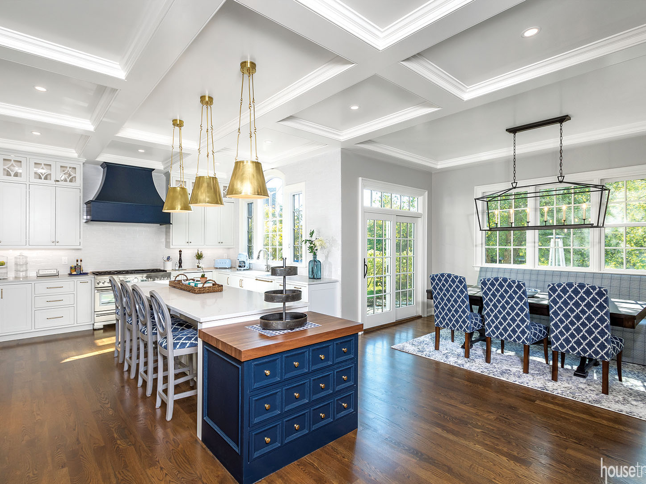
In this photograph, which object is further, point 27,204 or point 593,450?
point 27,204

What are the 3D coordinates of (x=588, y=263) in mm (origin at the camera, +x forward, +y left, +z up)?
(4789, -3670, -294)

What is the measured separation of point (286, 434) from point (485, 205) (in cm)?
510

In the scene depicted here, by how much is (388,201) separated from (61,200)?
523 cm

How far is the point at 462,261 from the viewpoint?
6.18 metres

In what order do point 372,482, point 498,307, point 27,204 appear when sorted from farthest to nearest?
point 27,204
point 498,307
point 372,482

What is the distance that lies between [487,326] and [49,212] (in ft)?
20.9

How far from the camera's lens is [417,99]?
11.6 ft

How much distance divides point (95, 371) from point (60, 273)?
276cm

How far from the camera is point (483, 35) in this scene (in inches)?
96.9

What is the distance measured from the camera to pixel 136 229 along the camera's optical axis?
6.25 meters

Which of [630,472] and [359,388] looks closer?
[630,472]

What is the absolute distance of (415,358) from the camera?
4157 millimetres

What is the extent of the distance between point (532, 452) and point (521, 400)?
2.78 ft

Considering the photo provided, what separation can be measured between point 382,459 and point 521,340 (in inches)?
88.4

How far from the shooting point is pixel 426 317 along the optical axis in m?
6.50

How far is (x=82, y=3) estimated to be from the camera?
2.14 meters

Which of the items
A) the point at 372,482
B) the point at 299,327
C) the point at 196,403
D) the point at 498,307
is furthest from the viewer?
the point at 498,307

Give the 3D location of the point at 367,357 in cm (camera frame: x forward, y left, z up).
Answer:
(414, -53, -139)

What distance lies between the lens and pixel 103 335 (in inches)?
202

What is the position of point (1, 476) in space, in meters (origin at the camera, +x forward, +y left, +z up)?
(2.02, 1.89, -1.38)

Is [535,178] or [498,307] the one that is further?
[535,178]

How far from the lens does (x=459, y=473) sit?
2.08 meters
